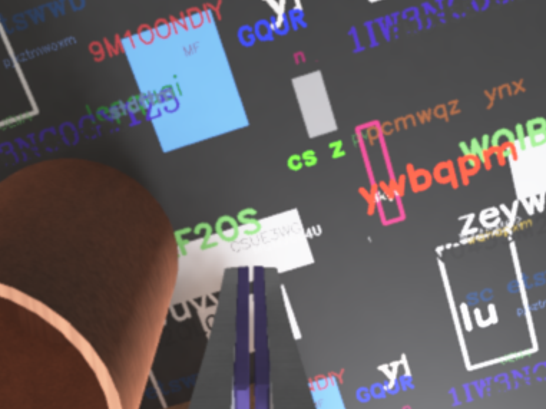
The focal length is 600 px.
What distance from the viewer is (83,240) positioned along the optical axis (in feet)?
0.578

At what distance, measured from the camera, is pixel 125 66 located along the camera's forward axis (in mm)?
226

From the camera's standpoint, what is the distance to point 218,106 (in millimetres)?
232

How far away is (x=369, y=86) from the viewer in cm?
23.1

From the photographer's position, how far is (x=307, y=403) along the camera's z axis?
0.079 metres

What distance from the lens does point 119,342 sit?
159 mm

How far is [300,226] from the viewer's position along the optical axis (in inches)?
9.77
